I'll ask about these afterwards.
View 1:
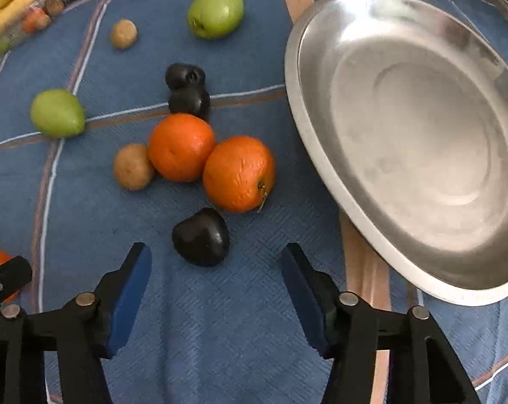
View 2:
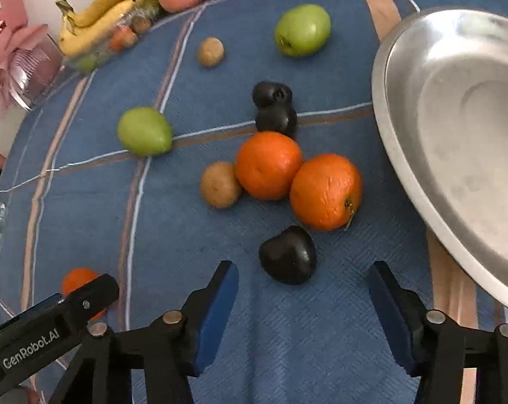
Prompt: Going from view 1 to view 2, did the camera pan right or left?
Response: left

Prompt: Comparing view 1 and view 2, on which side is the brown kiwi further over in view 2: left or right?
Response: right

